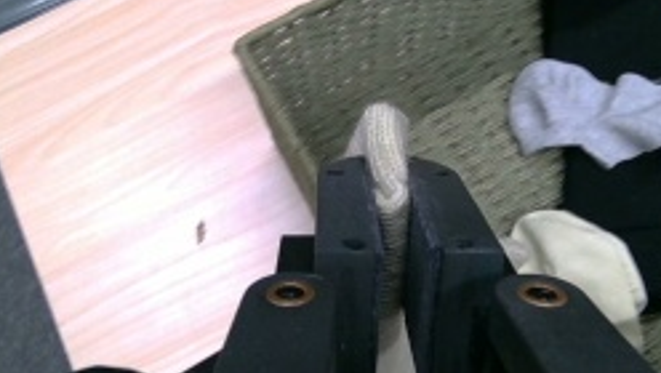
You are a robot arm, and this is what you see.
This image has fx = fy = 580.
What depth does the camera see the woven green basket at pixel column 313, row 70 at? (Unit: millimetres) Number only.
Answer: 357
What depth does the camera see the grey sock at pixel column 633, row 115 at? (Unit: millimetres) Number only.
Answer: 360
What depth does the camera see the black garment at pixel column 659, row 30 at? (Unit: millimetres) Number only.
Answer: 402
